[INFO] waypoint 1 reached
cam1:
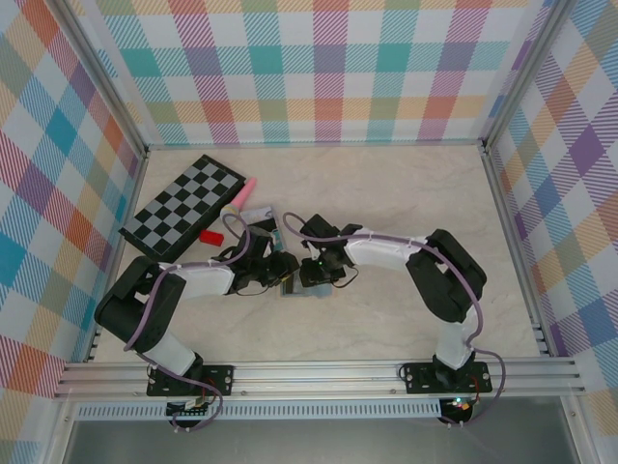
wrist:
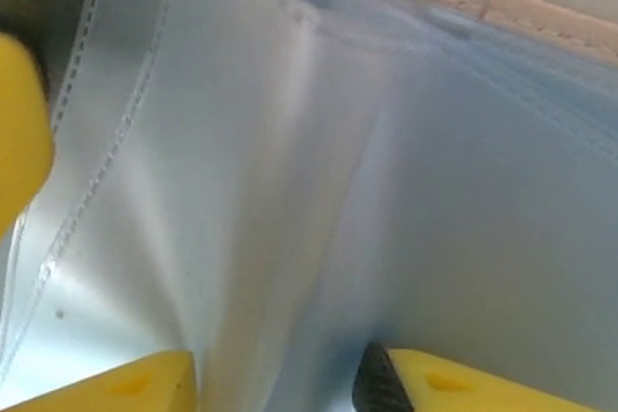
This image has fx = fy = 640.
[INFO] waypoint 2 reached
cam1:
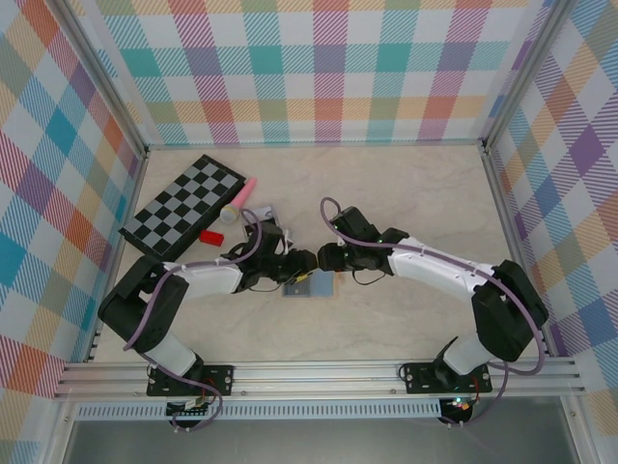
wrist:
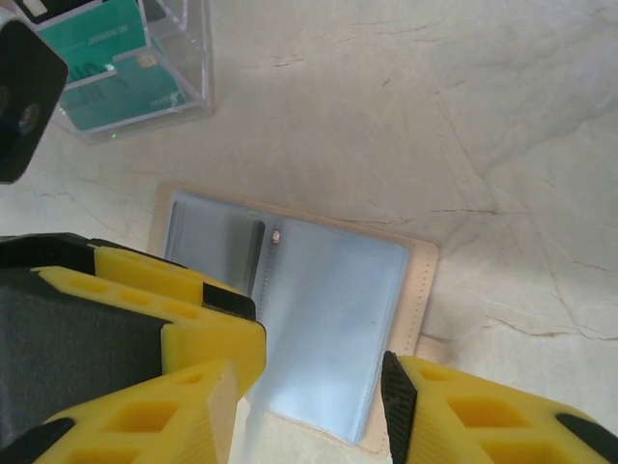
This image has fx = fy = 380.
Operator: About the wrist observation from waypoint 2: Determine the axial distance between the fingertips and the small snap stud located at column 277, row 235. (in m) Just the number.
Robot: 0.104
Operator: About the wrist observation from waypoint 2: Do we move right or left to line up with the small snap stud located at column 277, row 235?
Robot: left
